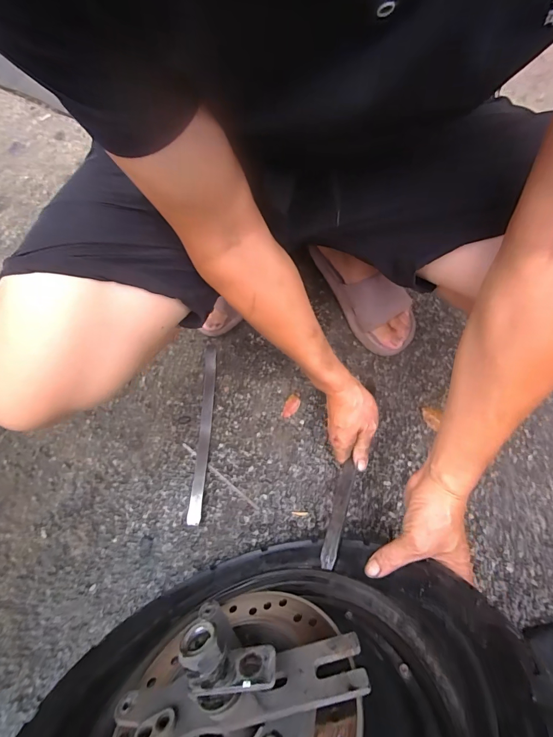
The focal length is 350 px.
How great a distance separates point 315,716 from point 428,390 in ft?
1.482

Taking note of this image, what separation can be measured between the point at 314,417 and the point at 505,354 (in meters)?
0.331

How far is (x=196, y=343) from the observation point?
24.56 inches

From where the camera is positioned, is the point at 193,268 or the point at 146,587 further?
the point at 146,587

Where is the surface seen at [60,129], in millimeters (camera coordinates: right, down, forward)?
(-525, -582, 846)

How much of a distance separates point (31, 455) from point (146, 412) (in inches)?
7.81

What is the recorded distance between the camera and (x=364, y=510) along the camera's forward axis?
516mm

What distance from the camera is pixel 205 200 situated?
276mm

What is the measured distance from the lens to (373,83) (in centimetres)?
19.6

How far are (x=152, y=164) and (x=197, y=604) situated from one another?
0.452 metres

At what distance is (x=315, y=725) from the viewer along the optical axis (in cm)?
22.8

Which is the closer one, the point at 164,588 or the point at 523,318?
the point at 523,318

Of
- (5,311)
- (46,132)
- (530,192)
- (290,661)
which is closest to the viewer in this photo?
(530,192)

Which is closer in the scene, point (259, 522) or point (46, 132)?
point (259, 522)

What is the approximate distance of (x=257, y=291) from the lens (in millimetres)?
360

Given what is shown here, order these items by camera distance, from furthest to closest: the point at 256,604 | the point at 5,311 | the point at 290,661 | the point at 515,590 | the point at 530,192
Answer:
the point at 515,590 > the point at 256,604 > the point at 5,311 > the point at 290,661 > the point at 530,192

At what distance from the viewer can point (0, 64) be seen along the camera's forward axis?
35.85 inches

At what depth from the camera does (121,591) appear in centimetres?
49.5

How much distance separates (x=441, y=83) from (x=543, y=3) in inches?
1.80

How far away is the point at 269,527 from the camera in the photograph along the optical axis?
0.513 metres

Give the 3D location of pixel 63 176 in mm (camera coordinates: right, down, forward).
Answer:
(-494, -447, 807)

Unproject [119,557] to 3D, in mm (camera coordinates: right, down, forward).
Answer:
(-231, 278, 511)

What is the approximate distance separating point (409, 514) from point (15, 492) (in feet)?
1.931
